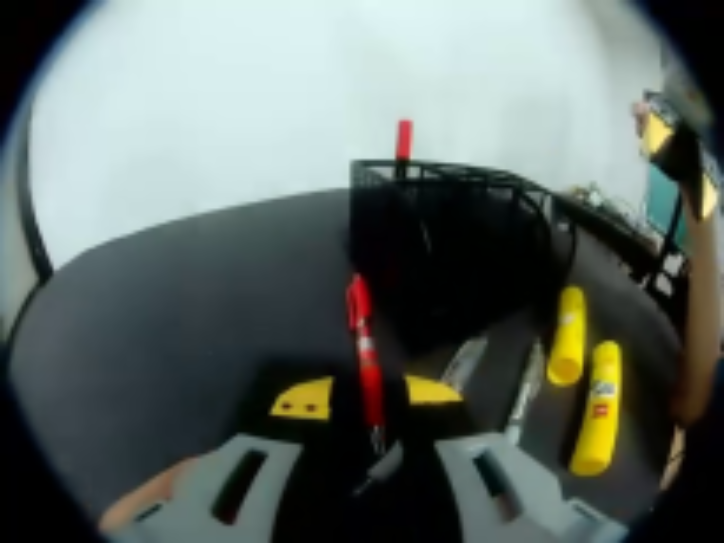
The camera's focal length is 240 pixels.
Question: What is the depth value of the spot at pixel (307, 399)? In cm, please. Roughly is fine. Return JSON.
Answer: {"result_cm": 8}

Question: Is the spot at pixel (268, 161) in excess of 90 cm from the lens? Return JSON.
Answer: {"result": false}

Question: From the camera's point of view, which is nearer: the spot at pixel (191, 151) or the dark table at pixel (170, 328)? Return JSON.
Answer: {"result": "dark table at pixel (170, 328)"}

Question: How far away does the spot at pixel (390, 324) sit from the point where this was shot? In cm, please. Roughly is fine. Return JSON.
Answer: {"result_cm": 18}

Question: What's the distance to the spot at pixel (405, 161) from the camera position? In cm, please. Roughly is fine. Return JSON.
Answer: {"result_cm": 14}

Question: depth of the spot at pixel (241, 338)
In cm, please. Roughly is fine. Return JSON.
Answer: {"result_cm": 15}

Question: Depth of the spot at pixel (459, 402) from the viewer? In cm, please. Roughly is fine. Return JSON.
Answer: {"result_cm": 8}

